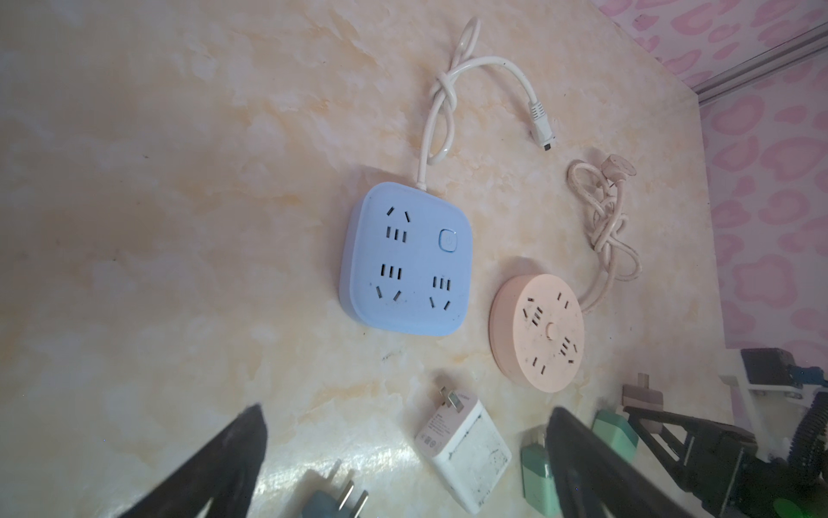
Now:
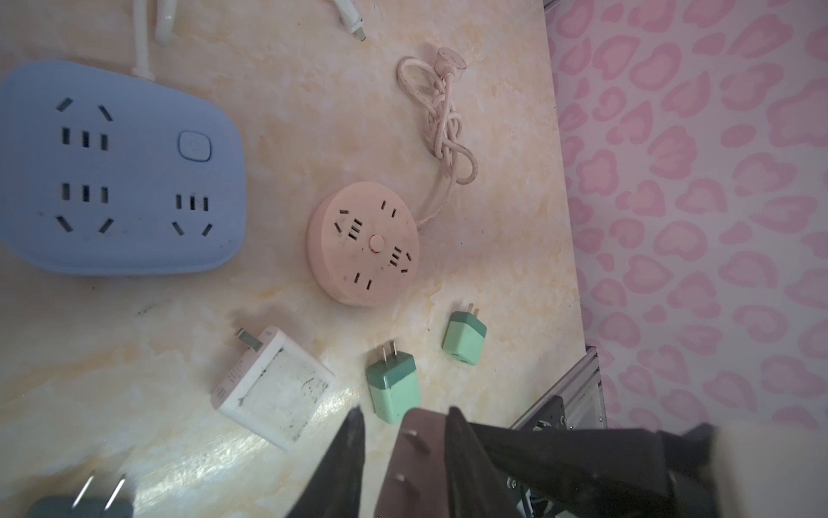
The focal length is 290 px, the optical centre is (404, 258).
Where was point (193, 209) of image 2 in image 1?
[441, 288]
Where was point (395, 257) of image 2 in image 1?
[564, 346]
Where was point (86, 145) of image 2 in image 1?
[396, 238]
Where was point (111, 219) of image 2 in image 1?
[400, 291]
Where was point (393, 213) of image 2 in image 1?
[566, 304]
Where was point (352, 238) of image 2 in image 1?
[534, 323]
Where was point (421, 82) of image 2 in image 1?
[586, 181]
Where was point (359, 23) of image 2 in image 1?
[550, 140]
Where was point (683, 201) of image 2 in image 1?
out of view
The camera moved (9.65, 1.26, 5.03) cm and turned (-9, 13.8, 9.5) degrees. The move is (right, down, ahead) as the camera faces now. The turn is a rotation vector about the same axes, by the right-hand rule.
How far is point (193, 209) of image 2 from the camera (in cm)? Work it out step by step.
Match in image 1: (441, 288)
Lens distortion: small
With the camera's turn undone = (441, 288) rotated by (9, -13.8, -9.5) degrees = (372, 242)
Disparity in x = 372 − 193 = 179 px
Pixels from centre = 372 − 404 = -32 px
Depth = (focal length × move right − pixels from centre × move ahead) ÷ disparity = (290 × 9.65 − (-32) × 5.03) ÷ 179 = (2798.5 − (-160.96)) ÷ 179 = 2959.46 ÷ 179 = 16.5 cm
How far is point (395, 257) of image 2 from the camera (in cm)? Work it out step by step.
Match in image 1: (564, 346)
Lens distortion: small
With the camera's turn undone = (564, 346) rotated by (9, -13.8, -9.5) degrees = (486, 274)
Disparity in x = 486 − 395 = 91 px
Pixels from centre = 486 − 404 = 82 px
Depth = (focal length × move right − pixels from centre × move ahead) ÷ disparity = (290 × 9.65 − 82 × 5.03) ÷ 91 = (2798.5 − 412.46) ÷ 91 = 2386.04 ÷ 91 = 26.2 cm
